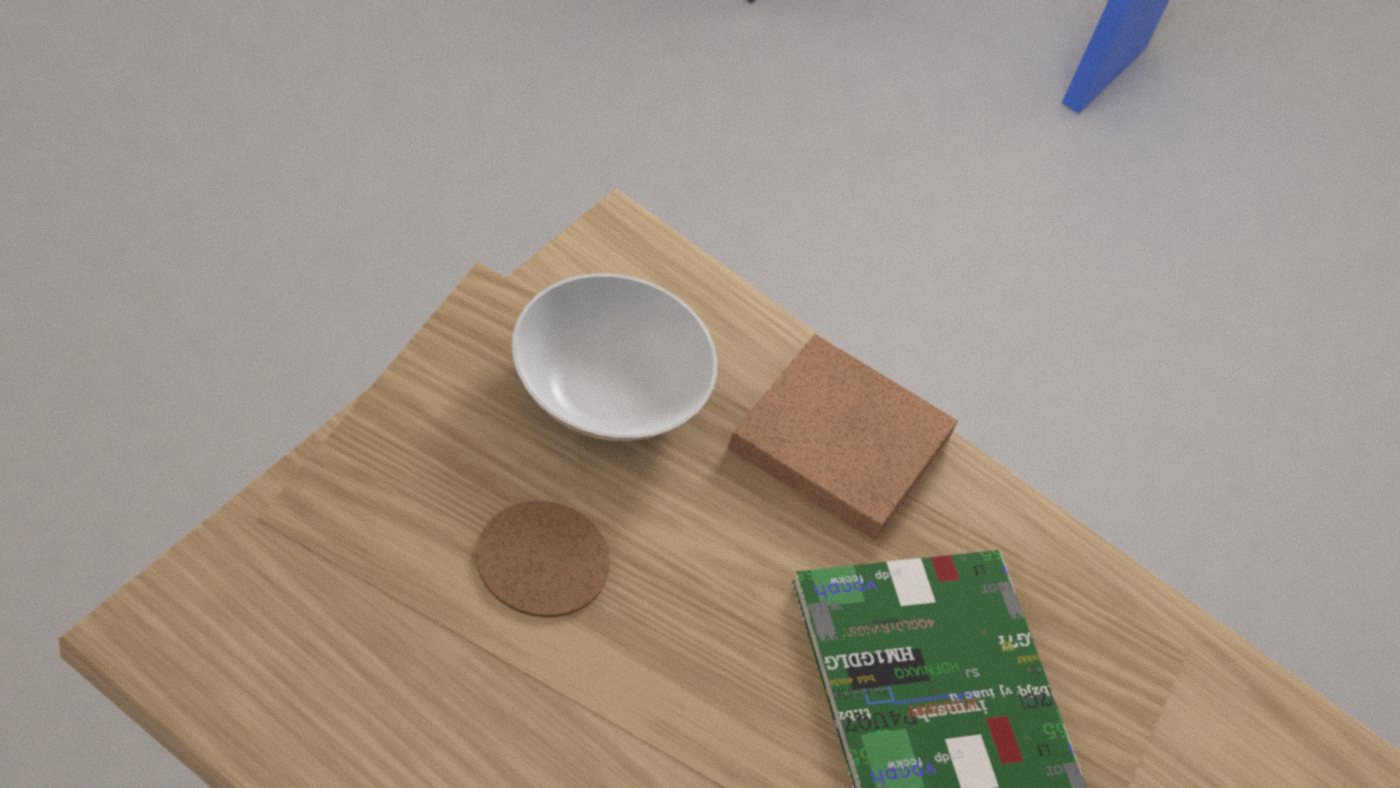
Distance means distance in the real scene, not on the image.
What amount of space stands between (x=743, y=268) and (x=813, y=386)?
51.37 inches

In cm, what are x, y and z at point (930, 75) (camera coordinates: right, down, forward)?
(35.3, -48.8, 320.5)

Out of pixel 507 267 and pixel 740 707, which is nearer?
pixel 740 707

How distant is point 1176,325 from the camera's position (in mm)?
2986

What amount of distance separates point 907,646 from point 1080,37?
2037 millimetres

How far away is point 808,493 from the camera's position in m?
1.558

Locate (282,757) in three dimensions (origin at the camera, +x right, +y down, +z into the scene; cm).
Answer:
(-27.2, 23.6, 136.1)

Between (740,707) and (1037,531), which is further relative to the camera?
(1037,531)

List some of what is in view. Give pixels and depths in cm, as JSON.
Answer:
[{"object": "bowl", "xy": [614, 356], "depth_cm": 160.6}]

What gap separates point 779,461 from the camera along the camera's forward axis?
5.096 feet

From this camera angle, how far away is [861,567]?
1.519 metres

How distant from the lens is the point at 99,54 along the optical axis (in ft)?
9.547

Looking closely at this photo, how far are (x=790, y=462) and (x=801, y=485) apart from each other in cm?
1.9

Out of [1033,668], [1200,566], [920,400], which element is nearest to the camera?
[1033,668]

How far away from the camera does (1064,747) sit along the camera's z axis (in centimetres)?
146.0

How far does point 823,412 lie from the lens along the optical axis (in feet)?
5.212

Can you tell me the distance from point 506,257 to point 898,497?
1.363 m

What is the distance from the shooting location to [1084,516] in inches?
108.14
